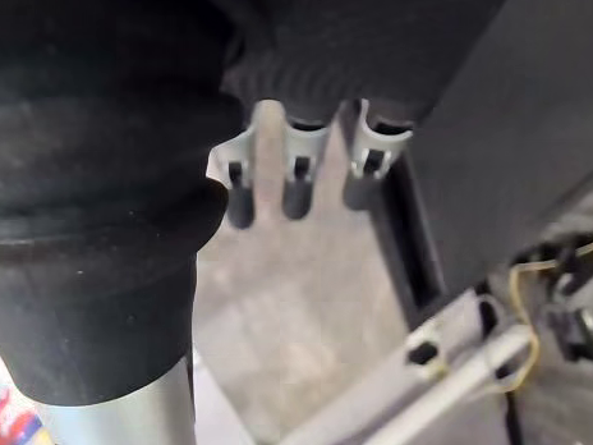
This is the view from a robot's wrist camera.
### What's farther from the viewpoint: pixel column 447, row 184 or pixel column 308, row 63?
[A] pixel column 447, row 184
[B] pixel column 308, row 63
[A] pixel column 447, row 184

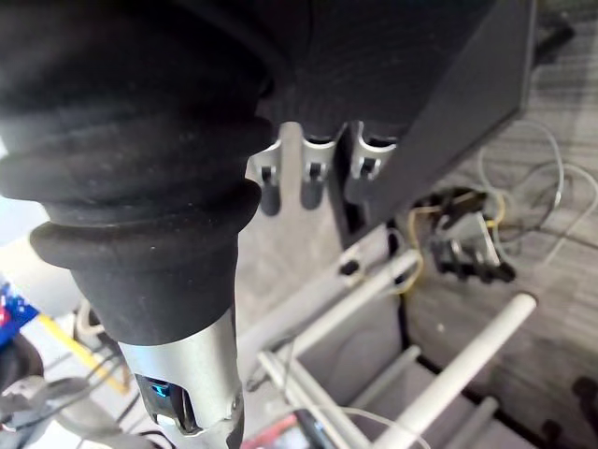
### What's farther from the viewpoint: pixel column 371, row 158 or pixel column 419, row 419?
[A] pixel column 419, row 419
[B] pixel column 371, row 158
[A] pixel column 419, row 419

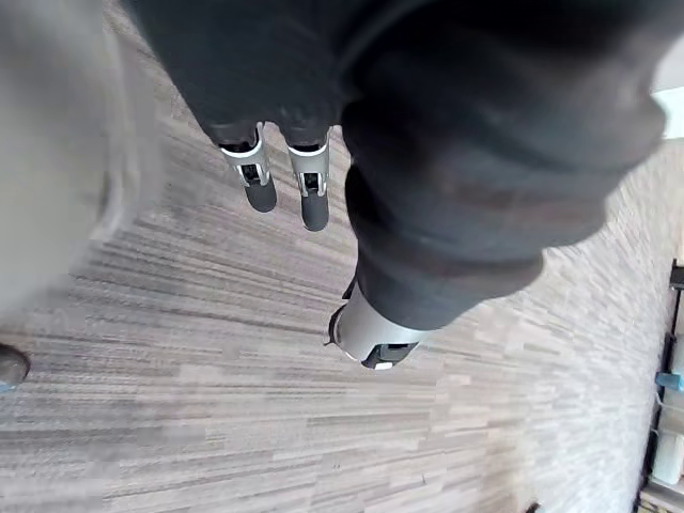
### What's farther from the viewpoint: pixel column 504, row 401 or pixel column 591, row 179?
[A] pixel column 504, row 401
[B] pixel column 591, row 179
[A] pixel column 504, row 401

